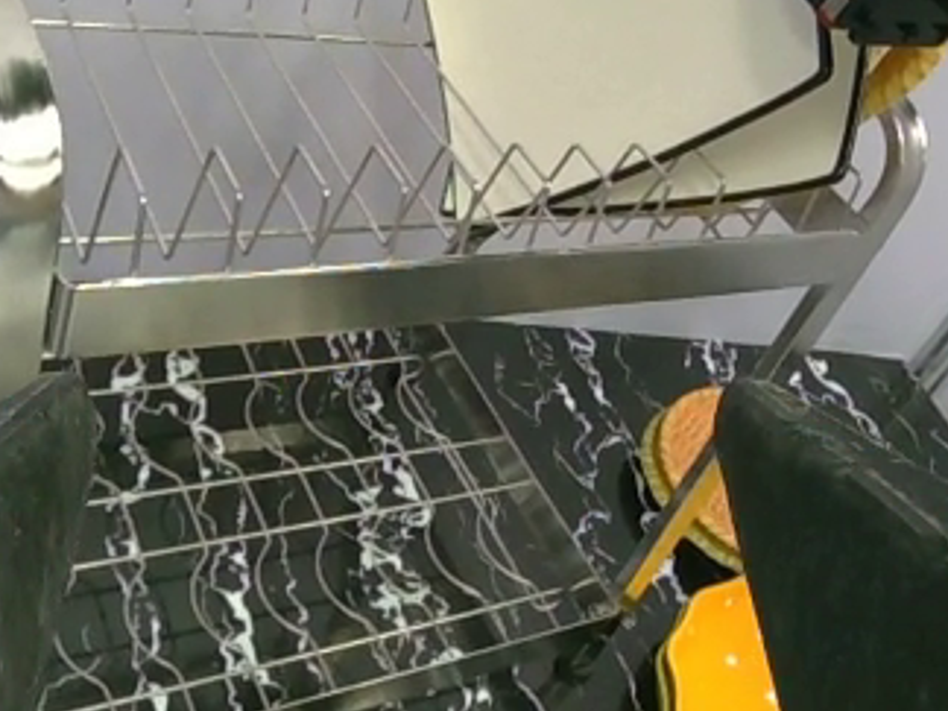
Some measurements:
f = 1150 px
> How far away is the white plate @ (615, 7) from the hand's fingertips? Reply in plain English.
Measured from the fingertips, the white plate @ (615, 7) is 367 millimetres away.
